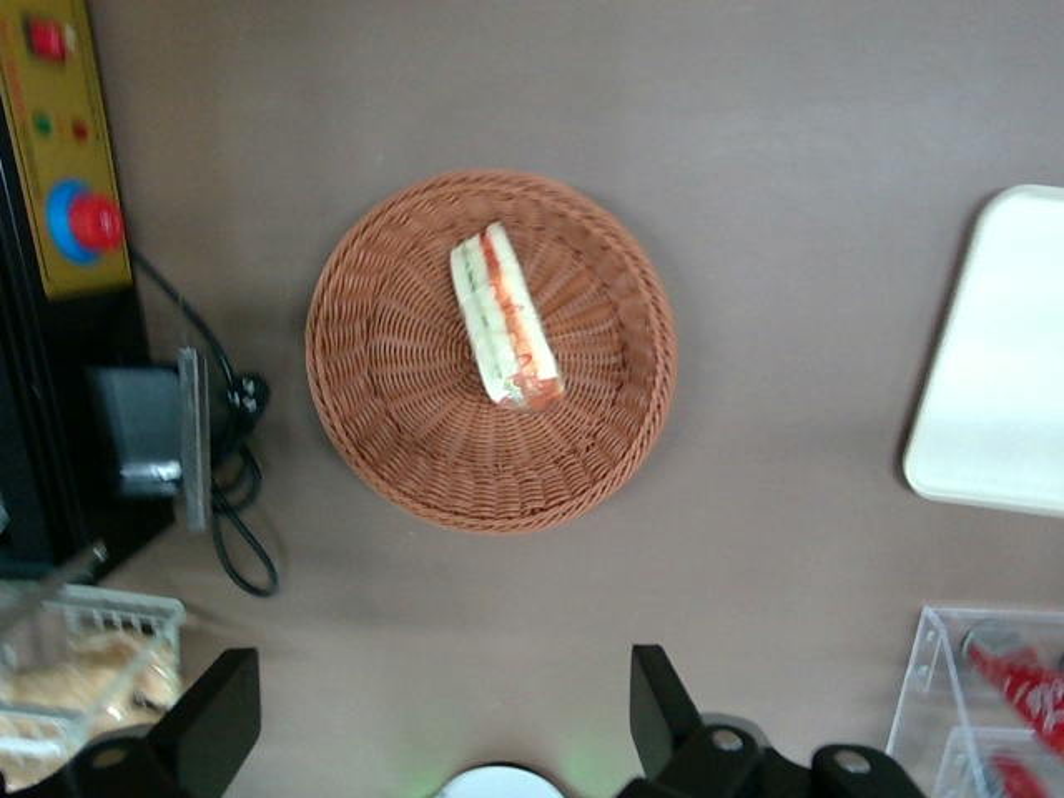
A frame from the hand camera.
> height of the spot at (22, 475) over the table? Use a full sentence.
Measured up from the table, the spot at (22, 475) is at 5.5 inches.
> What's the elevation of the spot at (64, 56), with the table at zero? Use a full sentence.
Measured up from the table, the spot at (64, 56) is at 2.2 inches.
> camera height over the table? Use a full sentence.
The lens's height over the table is 21.6 inches.
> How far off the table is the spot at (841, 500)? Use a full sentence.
Measured up from the table, the spot at (841, 500) is at 0.0 inches.
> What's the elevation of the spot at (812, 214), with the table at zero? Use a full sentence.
Measured up from the table, the spot at (812, 214) is at 0.0 inches.
